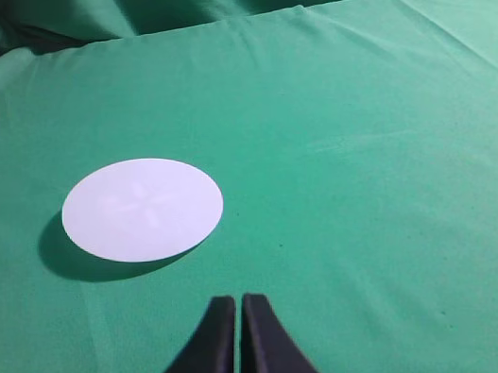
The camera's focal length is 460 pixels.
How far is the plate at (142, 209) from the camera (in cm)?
33.7
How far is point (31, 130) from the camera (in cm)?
47.5
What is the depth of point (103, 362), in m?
0.26
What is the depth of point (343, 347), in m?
0.25
